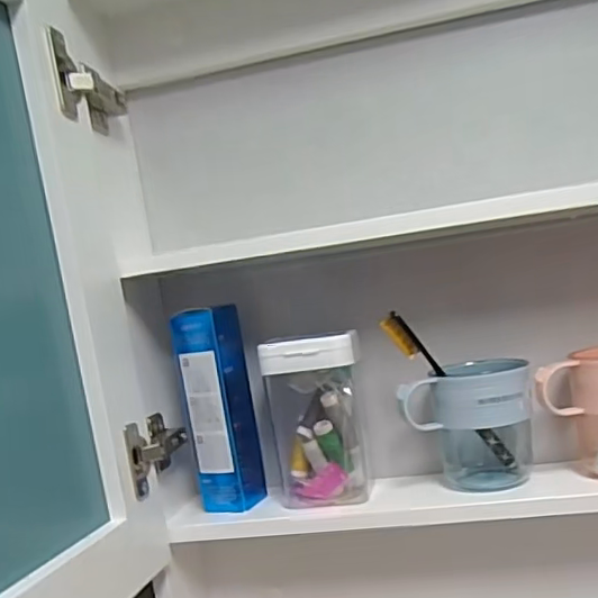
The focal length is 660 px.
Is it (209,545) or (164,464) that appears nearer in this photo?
(164,464)

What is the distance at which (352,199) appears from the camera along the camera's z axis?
667 mm

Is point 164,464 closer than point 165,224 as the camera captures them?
Yes

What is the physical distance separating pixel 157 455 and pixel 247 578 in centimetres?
18.4

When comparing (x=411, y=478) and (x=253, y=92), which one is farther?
(x=253, y=92)

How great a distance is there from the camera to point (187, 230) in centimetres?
66.9

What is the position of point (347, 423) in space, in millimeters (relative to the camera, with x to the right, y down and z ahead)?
(43, 110, 571)

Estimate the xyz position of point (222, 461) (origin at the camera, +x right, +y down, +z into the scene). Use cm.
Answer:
(-6.9, 14.6, 57.8)

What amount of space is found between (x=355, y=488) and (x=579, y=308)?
276 millimetres

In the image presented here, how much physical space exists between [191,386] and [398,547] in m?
0.26

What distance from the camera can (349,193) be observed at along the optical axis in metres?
0.67

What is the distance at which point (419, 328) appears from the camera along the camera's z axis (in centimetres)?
66.2

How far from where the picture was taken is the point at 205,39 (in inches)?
26.47

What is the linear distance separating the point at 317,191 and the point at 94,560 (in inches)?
15.48

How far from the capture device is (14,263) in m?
0.51

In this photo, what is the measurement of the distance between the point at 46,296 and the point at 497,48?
437 mm

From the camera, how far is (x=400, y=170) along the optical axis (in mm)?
661

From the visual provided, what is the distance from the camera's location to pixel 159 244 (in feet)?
2.19

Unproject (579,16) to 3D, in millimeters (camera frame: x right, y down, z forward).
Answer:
(234, -229, 594)

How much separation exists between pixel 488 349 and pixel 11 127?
1.488 ft

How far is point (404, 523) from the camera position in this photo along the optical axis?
1.987 feet
